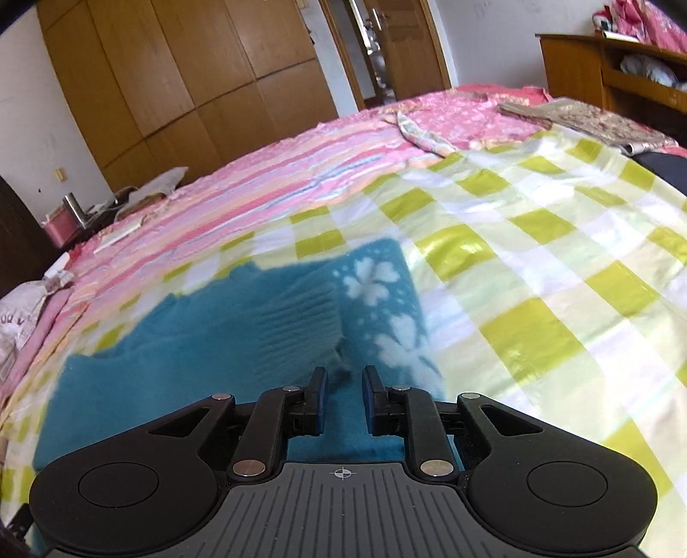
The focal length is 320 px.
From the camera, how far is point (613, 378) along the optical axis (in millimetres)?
139

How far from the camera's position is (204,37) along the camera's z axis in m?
1.33

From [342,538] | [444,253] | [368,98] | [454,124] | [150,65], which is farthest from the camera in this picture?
[368,98]

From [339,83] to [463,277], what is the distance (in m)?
2.34

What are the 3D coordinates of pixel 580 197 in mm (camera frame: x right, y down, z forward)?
(265, -112, 276)

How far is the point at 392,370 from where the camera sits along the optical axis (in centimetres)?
17.1

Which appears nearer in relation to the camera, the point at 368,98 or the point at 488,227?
the point at 488,227

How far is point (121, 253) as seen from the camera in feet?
2.26

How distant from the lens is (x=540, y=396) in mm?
151

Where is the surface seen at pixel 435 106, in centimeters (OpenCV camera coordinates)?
(26.6, -56.1, 79.7)

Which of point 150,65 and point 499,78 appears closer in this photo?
point 150,65

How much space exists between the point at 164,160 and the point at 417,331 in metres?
2.21

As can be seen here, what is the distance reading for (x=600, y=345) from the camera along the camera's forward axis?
15.8cm

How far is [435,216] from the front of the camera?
0.31 m

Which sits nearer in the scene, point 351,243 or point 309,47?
point 351,243

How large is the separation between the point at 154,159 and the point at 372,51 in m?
2.99

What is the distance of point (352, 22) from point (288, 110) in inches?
88.26

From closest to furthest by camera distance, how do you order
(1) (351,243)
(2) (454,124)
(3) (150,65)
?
1. (1) (351,243)
2. (2) (454,124)
3. (3) (150,65)

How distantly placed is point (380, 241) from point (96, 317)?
54.1 cm

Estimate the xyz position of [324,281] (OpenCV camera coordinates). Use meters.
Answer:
(-0.016, -0.012, 0.261)

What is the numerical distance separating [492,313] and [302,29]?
2.13m

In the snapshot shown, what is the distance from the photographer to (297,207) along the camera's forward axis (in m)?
0.47

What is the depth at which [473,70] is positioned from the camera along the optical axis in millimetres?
2002
